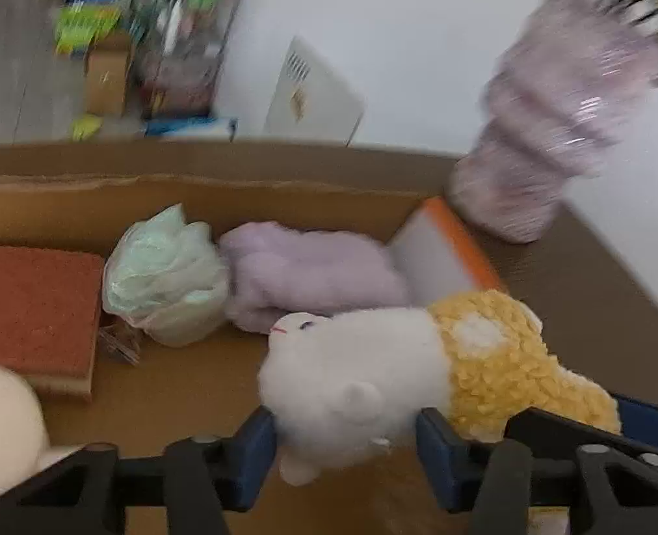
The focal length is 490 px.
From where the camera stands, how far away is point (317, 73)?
3.796 ft

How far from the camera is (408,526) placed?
209 millimetres

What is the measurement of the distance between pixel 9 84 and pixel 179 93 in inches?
34.55

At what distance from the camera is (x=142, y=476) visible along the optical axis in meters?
0.082

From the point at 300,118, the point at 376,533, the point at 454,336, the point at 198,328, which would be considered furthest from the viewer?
the point at 300,118

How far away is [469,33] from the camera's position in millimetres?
756

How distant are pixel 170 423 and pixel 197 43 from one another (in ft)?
5.917

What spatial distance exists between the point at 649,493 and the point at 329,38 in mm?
1219

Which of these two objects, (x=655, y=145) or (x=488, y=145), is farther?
(x=655, y=145)

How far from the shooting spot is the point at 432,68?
0.838m

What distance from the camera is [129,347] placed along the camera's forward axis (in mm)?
231

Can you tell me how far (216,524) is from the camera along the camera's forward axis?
6.4 centimetres

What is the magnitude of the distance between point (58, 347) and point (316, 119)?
1.060 m

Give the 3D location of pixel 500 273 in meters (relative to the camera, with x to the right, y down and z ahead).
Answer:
(0.149, 0.004, 0.407)

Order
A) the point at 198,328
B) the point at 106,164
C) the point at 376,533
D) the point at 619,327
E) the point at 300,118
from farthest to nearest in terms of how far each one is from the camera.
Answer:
the point at 300,118, the point at 619,327, the point at 106,164, the point at 198,328, the point at 376,533

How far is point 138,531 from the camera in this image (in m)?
0.166

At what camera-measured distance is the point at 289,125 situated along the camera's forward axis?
1286 mm

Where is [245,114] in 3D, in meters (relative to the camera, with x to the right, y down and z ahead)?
(-0.283, -0.517, 1.571)

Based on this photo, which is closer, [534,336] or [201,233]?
[534,336]

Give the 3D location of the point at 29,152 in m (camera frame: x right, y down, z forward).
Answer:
(-0.237, -0.093, 0.325)

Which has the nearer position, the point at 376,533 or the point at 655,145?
the point at 376,533

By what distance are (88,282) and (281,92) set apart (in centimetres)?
121.4

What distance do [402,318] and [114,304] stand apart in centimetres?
13.4
